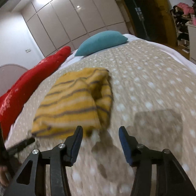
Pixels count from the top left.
[request] depth of the teal pillow at [100, 42]
Report lengths in centimeters. Number only.
[reply] 60.7
[request] Estimate the true distance between pixel [58, 107] and the teal pillow at [100, 42]. Report lengths in centimeters. Number only.
[reply] 62.4
[request] What's the distance to pixel [58, 107] from the camera position? Report lengths in centimeters. Number only.
[reply] 17.5
[request] Tell me the distance from the viewpoint to pixel [117, 89]. Report lengths in centimeters. Number only.
[reply] 22.8
[request] For this image, determine the depth of pixel [164, 113]. Report lengths in centimeters. Number only.
[reply] 12.8
